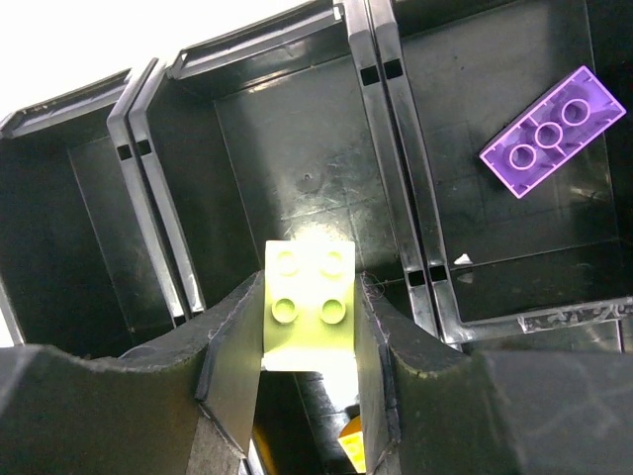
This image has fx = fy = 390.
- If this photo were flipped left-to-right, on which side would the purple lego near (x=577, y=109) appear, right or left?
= left
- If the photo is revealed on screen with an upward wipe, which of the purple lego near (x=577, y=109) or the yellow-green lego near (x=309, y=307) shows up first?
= the yellow-green lego
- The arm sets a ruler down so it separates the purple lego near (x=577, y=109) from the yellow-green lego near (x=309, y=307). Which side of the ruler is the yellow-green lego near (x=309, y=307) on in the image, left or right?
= left
